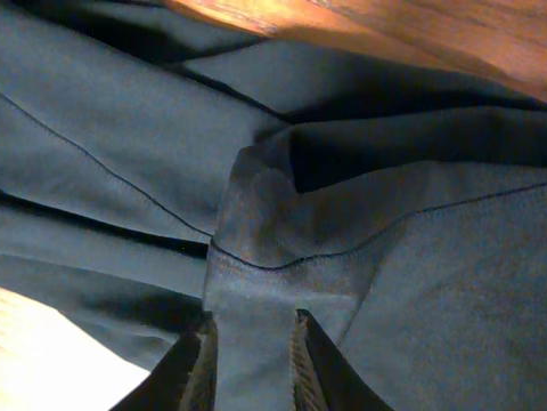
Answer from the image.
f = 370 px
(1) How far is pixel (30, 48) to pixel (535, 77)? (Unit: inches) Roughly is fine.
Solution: 9 inches
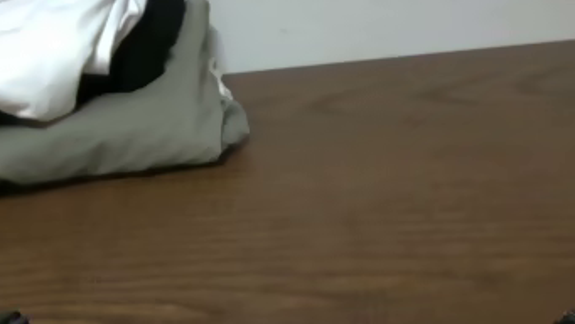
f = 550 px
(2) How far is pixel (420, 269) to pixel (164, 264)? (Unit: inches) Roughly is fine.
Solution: 7 inches
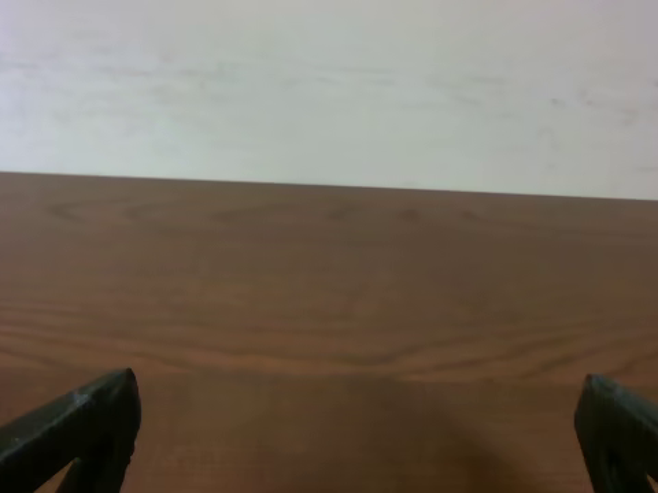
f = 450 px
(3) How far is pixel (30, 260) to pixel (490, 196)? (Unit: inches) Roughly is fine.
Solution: 21 inches
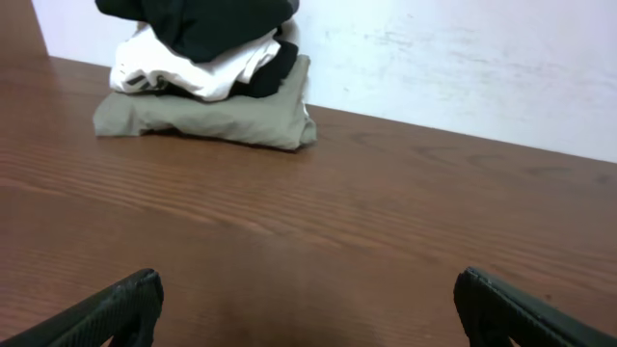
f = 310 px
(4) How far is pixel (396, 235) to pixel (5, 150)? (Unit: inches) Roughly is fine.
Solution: 19 inches
